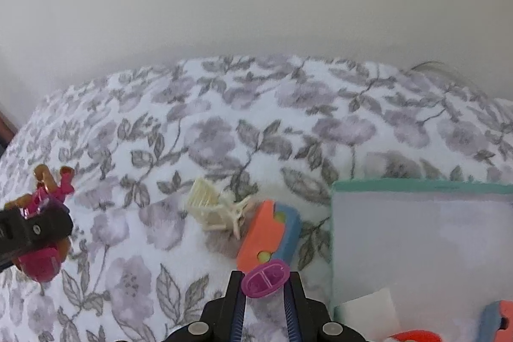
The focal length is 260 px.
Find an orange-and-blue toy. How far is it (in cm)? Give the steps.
Location: (274, 229)
Endpoints: (248, 232), (295, 250)
Size in pixels = √((295 - 248)² + (250 - 232)²) = 50 px
Physical size ≈ 4.2 cm
Distance = focal length × physical size / size in pixels = 260 × 4.2 / 50 = 21.8 cm
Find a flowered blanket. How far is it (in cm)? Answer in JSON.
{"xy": [279, 128], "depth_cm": 29.2}
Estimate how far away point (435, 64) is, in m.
0.308
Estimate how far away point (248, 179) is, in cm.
26.7
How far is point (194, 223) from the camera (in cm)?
25.5
